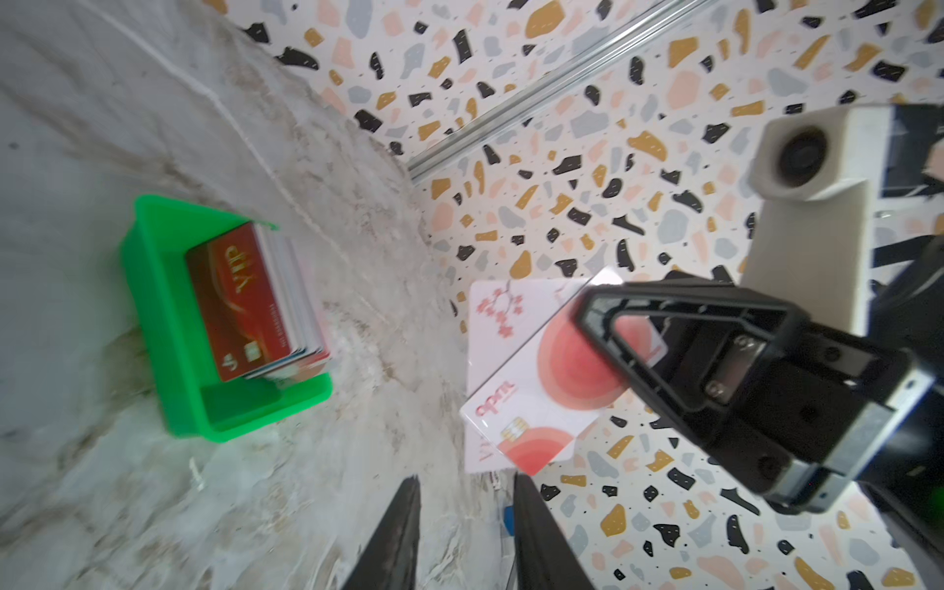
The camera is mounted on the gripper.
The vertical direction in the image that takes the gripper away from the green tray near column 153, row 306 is down.
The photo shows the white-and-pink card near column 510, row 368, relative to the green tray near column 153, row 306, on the right.
